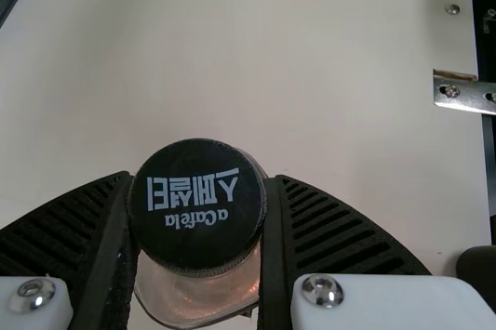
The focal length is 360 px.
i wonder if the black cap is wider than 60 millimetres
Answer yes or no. no
